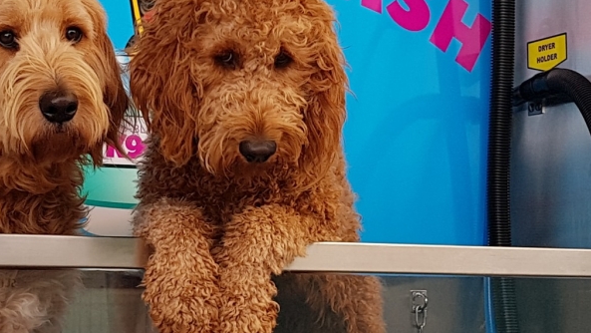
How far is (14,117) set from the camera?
1.38 metres

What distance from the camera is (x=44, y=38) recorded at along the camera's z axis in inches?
57.4

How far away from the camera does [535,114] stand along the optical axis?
2.41 metres

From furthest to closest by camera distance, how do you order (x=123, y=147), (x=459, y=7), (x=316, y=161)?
(x=459, y=7) → (x=123, y=147) → (x=316, y=161)

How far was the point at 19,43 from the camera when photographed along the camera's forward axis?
1448mm

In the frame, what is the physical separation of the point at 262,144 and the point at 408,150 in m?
1.10

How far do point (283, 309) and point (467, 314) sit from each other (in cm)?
32

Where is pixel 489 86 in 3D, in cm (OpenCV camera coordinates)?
(49, -20, 251)

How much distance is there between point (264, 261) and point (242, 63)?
1.00 ft

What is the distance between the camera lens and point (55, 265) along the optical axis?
1250 millimetres

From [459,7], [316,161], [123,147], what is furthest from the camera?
[459,7]

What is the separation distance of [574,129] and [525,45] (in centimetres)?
29

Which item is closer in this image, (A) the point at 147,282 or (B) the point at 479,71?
(A) the point at 147,282

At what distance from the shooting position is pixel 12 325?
1277 mm

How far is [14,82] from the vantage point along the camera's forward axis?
140 centimetres

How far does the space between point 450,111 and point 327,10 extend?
1.03 meters

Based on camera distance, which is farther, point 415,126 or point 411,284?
point 415,126

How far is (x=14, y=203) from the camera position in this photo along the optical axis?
1475 millimetres

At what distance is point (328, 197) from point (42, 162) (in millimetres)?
449

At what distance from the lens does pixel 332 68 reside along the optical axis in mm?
1507

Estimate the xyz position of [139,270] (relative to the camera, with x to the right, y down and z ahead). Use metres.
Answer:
(-0.22, 0.14, 1.33)

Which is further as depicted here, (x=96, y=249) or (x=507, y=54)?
(x=507, y=54)

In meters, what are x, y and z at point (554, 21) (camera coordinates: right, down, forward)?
(0.61, -0.34, 2.36)
